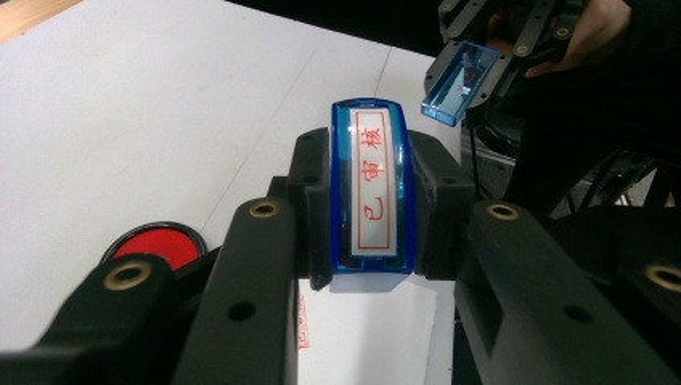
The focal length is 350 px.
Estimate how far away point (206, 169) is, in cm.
30.3
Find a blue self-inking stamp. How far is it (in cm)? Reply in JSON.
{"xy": [371, 185], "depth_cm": 9.6}
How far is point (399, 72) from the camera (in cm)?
45.1
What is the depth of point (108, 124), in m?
0.320
